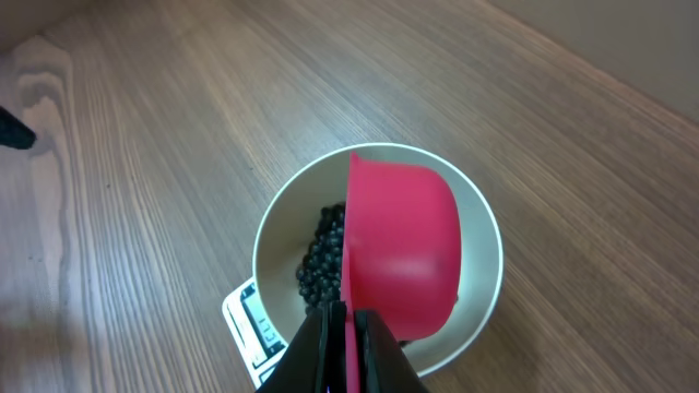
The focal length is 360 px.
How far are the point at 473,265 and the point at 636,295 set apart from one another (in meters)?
0.15

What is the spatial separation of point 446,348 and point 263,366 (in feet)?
0.54

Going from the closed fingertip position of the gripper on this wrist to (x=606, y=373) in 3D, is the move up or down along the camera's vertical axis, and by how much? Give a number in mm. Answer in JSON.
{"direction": "down", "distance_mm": 101}

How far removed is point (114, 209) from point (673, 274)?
578 millimetres

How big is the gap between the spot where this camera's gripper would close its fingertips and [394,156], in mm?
199

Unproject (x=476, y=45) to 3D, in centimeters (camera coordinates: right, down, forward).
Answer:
(16.4, -18.9, 44.2)

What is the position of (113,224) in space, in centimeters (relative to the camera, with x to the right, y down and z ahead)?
(-28.2, 3.5, 42.6)

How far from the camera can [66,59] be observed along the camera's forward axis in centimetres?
61.2

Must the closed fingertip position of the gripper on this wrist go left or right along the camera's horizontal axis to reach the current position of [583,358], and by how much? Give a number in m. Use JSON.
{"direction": "right", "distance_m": 0.186}

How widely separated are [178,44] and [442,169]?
510 millimetres

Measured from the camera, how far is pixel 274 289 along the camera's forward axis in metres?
0.26

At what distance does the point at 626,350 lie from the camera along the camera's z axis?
10.66 inches

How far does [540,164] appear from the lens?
35.3 cm

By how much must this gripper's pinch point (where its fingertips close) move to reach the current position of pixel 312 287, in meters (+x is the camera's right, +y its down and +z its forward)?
(-0.026, 0.040, 0.192)

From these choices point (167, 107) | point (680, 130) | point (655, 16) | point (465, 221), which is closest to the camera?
point (465, 221)

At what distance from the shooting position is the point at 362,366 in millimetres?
77

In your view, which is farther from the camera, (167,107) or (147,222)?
(167,107)

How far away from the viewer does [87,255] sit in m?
0.41

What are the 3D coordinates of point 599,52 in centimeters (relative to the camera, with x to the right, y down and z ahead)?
(27.7, -15.6, 38.3)

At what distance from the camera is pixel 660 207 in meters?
0.31

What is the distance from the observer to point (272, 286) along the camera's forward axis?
0.852 ft

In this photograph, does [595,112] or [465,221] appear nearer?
[465,221]

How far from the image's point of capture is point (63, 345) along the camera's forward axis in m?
0.37

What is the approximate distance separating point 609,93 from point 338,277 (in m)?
0.35

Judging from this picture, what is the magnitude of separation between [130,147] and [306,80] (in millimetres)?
257

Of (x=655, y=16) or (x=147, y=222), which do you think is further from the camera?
(x=147, y=222)

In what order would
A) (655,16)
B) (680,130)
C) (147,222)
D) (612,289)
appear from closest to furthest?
(612,289)
(655,16)
(680,130)
(147,222)
